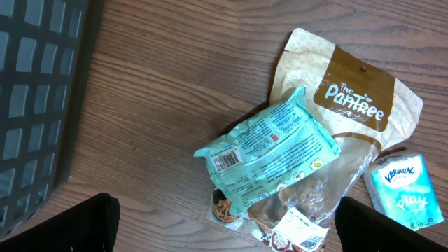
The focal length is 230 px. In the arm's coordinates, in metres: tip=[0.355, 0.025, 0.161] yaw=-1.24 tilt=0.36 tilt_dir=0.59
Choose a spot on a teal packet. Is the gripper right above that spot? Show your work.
Teal packet: at (278, 145)
Where the gripper would land: (236, 145)
Offset right in the picture ≈ 0.040 m
Offset up in the picture ≈ 0.003 m
Picture right, in the arm's axes = (cos(yaw), sin(yaw)) = (cos(-1.24), sin(-1.24)) = (0.325, -0.946)
Picture up, in the arm's axes = (-sin(yaw), cos(yaw)) = (0.946, 0.325)
Move = offset right × picture right + offset up × picture up = 0.040 × (0.325, -0.946) + 0.003 × (0.946, 0.325) = (0.016, -0.037) m
Target = tip + move = (0.355, 0.025) + (0.016, -0.037) = (0.371, -0.012) m
Distance to move = √(0.016² + (-0.037)²) = 0.040 m
Lined up (within 0.02 m)? 0.040 ≥ 0.02, so no
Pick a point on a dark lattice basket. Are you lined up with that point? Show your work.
Dark lattice basket: at (49, 27)
Where the gripper would land: (236, 145)
Offset right in the picture ≈ -0.152 m
Offset up in the picture ≈ 0.103 m
Picture right, in the arm's axes = (cos(yaw), sin(yaw)) = (cos(-1.24), sin(-1.24)) = (0.325, -0.946)
Picture up, in the arm's axes = (-sin(yaw), cos(yaw)) = (0.946, 0.325)
Move = offset right × picture right + offset up × picture up = -0.152 × (0.325, -0.946) + 0.103 × (0.946, 0.325) = (0.048, 0.177) m
Target = tip + move = (0.355, 0.025) + (0.048, 0.177) = (0.403, 0.202) m
Distance to move = √(0.048² + 0.177²) = 0.183 m
Lined up (within 0.02 m)? 0.183 ≥ 0.02, so no
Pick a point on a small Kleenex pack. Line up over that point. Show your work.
Small Kleenex pack: at (395, 175)
Where the gripper would land: (236, 145)
Offset right in the picture ≈ 0.157 m
Offset up in the picture ≈ -0.026 m
Picture right, in the arm's axes = (cos(yaw), sin(yaw)) = (cos(-1.24), sin(-1.24)) = (0.325, -0.946)
Picture up, in the arm's axes = (-sin(yaw), cos(yaw)) = (0.946, 0.325)
Move = offset right × picture right + offset up × picture up = 0.157 × (0.325, -0.946) + (-0.026) × (0.946, 0.325) = (0.026, -0.157) m
Target = tip + move = (0.355, 0.025) + (0.026, -0.157) = (0.381, -0.132) m
Distance to move = √(0.026² + (-0.157)²) = 0.159 m
Lined up before moving (within 0.02 m)? 0.159 ≥ 0.02, so no
